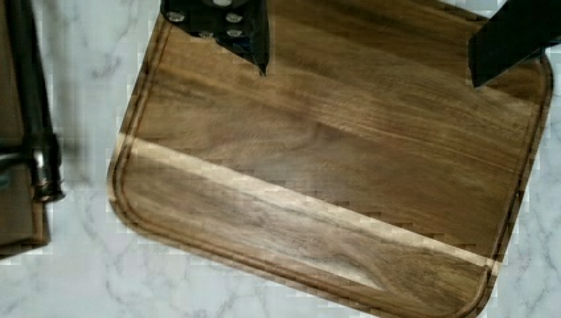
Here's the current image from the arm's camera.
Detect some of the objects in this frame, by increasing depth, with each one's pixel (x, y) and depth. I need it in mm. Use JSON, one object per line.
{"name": "black metal handle", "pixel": [40, 149], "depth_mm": 326}
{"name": "wooden cutting board", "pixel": [23, 221], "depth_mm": 373}
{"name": "wooden cutting board", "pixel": [367, 170], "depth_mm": 401}

